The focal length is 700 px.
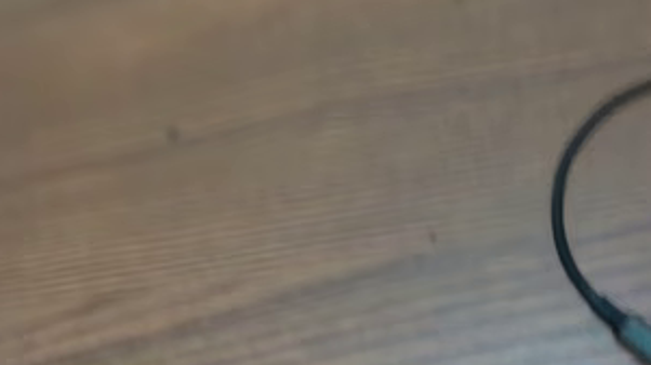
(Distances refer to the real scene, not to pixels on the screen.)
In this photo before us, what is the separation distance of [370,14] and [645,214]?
19.4 cm

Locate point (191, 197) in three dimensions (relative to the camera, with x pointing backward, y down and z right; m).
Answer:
(-0.377, 0.008, -0.073)

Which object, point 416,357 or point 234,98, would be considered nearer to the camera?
point 416,357

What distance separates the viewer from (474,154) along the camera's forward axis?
341mm

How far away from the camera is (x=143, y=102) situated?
431 mm

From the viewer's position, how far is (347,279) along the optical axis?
0.324 metres

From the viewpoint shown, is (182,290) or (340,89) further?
(340,89)

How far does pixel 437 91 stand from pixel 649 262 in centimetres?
13.3

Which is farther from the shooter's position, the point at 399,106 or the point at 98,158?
the point at 98,158

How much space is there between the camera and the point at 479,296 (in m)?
0.301

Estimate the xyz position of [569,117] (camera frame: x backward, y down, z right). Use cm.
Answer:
(-33.7, -3.1, 11.5)

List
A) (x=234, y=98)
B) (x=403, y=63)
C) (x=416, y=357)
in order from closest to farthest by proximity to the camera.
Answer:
1. (x=416, y=357)
2. (x=403, y=63)
3. (x=234, y=98)

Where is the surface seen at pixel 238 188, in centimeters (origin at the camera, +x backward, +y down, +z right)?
(-37.2, 0.3, -4.6)

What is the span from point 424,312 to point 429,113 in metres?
0.109

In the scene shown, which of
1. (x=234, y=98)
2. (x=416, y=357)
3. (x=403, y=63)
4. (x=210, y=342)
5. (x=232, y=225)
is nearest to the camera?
(x=416, y=357)

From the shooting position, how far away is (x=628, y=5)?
36.3cm

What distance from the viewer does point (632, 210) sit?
0.302m

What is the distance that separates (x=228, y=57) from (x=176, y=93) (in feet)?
0.129

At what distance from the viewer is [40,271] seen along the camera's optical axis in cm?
38.1

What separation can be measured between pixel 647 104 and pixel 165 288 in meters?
0.246

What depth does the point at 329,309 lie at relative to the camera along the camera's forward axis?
318 mm

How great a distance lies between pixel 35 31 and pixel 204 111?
193mm

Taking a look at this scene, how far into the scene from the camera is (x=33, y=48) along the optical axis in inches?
19.75
